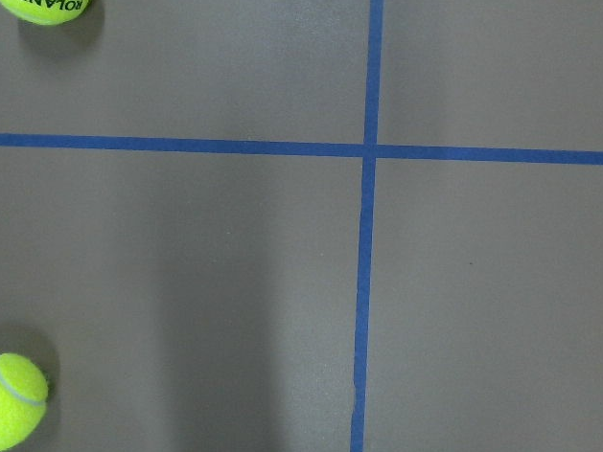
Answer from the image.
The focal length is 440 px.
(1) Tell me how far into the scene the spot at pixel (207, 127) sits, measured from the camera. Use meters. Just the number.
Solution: 0.344
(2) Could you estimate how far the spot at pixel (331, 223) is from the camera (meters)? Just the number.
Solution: 0.344
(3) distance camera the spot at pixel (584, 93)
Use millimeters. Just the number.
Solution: 334
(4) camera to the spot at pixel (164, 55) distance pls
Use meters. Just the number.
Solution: 0.342
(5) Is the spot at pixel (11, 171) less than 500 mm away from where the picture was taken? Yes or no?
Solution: yes
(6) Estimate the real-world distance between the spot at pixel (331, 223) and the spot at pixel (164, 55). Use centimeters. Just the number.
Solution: 18.4
